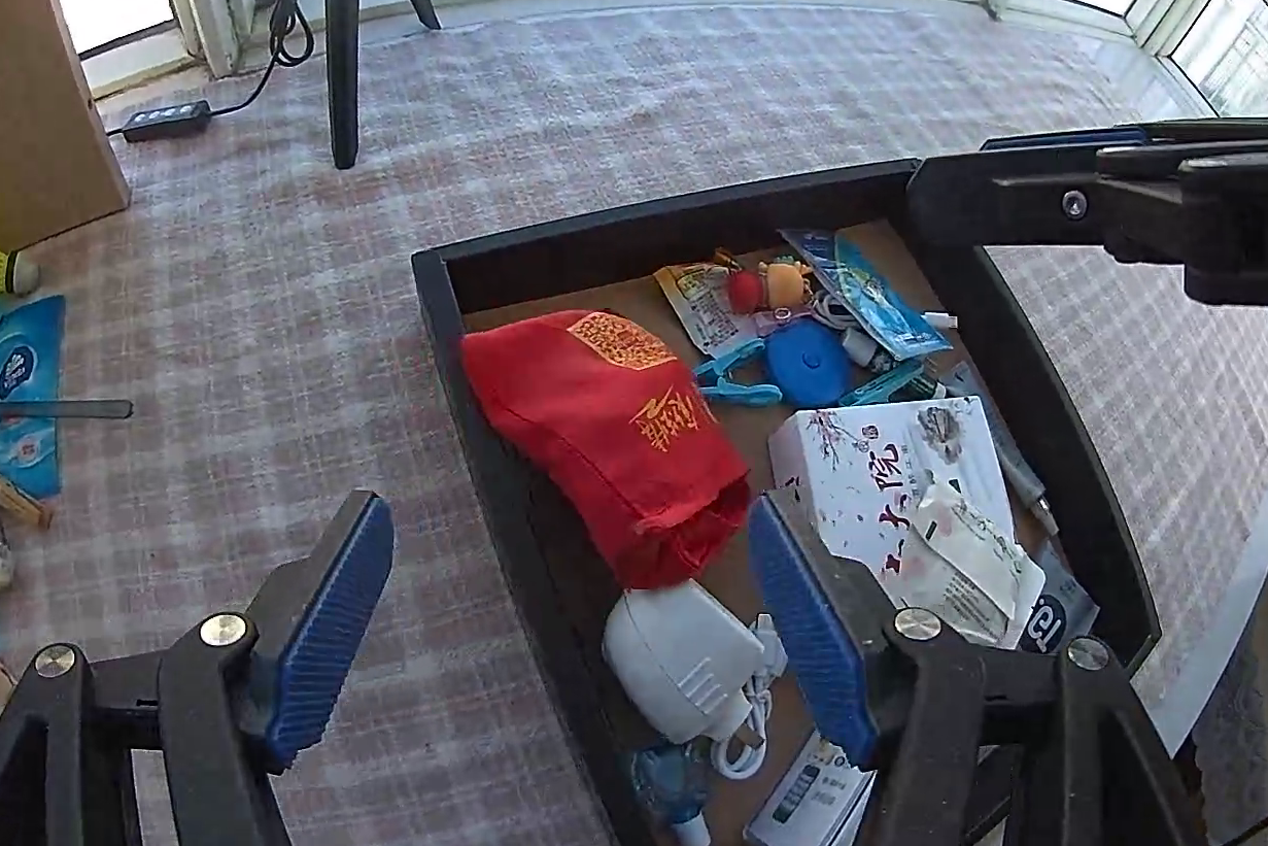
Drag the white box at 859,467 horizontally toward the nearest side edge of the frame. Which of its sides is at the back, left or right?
left
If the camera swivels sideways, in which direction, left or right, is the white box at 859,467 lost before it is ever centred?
left
